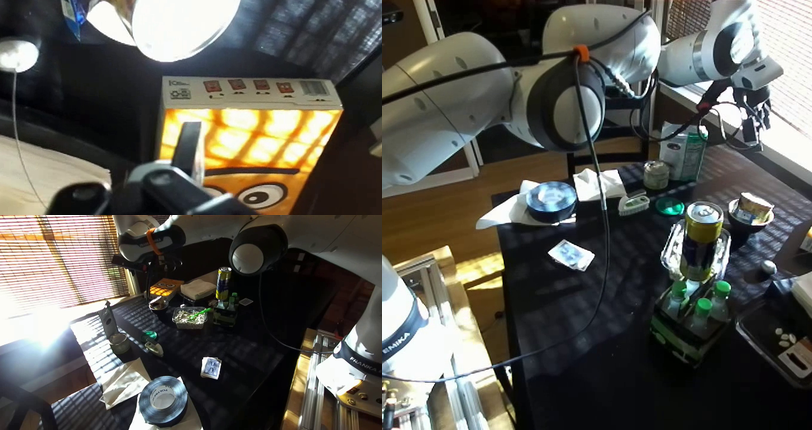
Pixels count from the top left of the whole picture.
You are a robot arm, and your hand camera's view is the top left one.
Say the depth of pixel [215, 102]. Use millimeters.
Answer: 430 millimeters
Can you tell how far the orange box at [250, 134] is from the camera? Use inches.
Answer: 18.0 inches
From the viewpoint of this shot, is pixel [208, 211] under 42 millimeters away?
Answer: no
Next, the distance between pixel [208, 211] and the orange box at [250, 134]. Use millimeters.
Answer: 368 millimeters
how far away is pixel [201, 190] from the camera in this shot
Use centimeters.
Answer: 11.1 centimeters
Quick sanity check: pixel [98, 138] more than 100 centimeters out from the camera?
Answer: no
